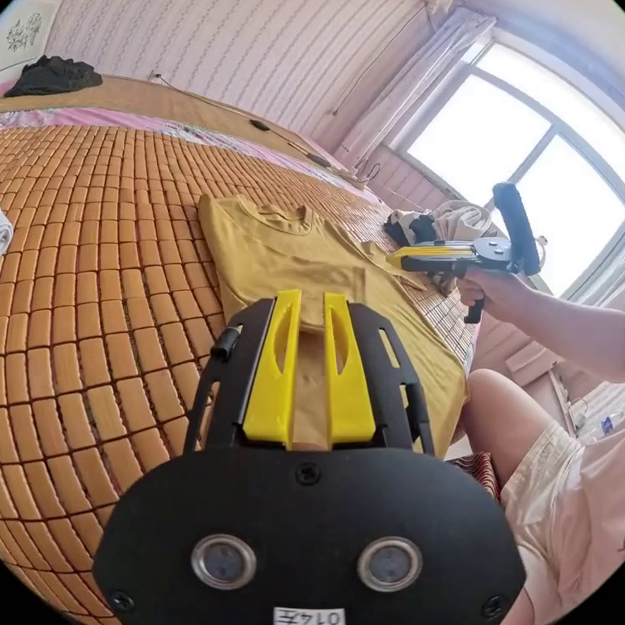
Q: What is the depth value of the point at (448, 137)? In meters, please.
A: 1.711 m.
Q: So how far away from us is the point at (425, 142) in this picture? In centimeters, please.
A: 187.3 cm.
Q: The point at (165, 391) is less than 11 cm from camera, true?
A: Nope.
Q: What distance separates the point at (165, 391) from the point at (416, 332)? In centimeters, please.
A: 50.8 cm.
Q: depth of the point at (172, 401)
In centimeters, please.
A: 17.7 cm.
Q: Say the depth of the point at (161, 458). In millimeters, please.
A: 144 mm.
